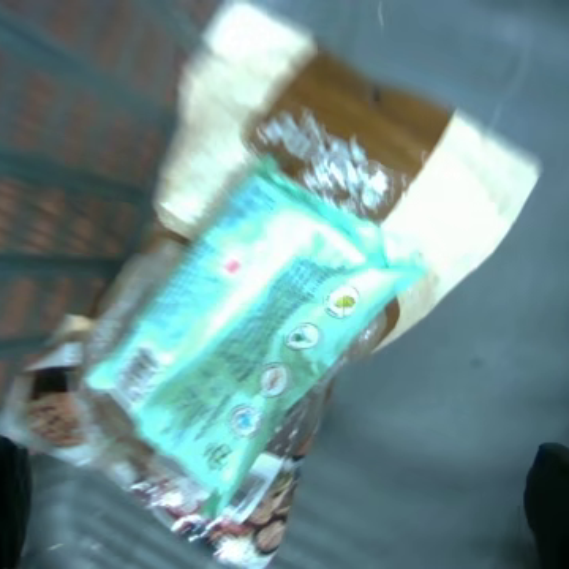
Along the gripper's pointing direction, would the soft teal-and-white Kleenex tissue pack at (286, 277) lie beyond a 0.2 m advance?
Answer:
no
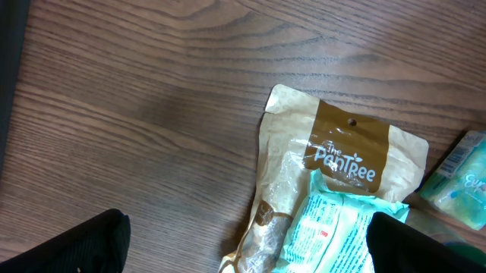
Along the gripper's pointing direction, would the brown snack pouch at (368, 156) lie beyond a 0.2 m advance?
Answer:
no
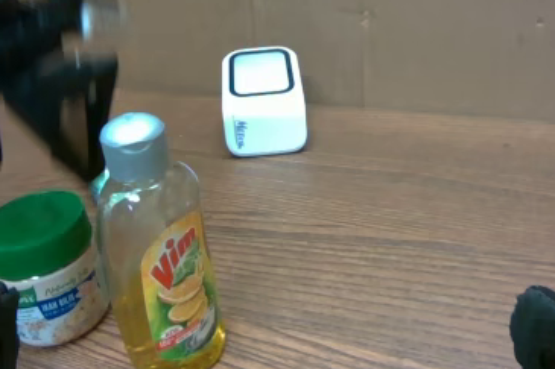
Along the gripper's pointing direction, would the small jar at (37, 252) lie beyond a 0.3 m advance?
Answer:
no
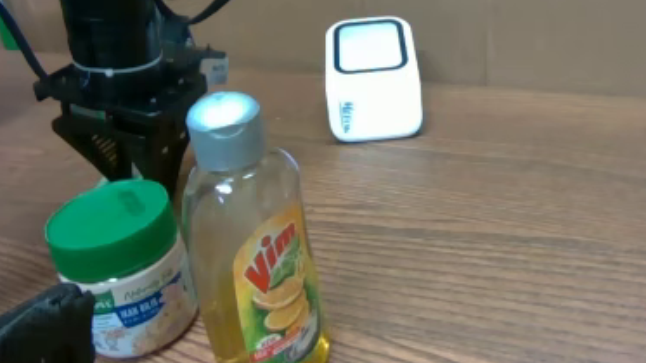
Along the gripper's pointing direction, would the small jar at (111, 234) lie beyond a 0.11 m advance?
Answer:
yes
